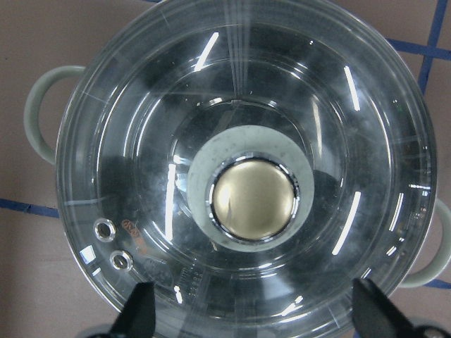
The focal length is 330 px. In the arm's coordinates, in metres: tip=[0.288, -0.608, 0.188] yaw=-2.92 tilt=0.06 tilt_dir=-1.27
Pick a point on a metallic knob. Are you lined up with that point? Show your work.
Metallic knob: at (253, 200)
Spot straight below the gripper: (239, 215)
Offset right in the picture ≈ 0.002 m
Offset up in the picture ≈ 0.044 m
Picture right, in the arm's axes = (cos(yaw), sin(yaw)) = (cos(-2.92), sin(-2.92)) = (-0.976, -0.220)
Picture up, in the arm's axes = (-sin(yaw), cos(yaw)) = (0.220, -0.976)
Move = offset right × picture right + offset up × picture up = 0.002 × (-0.976, -0.220) + 0.044 × (0.220, -0.976) = (0.008, -0.043) m
Goal = tip + move = (0.288, -0.608) + (0.008, -0.043) = (0.296, -0.651) m
Distance to move = √(0.008² + (-0.043)²) = 0.044 m
Lined up (within 0.02 m)? 0.044 ≥ 0.02, so no
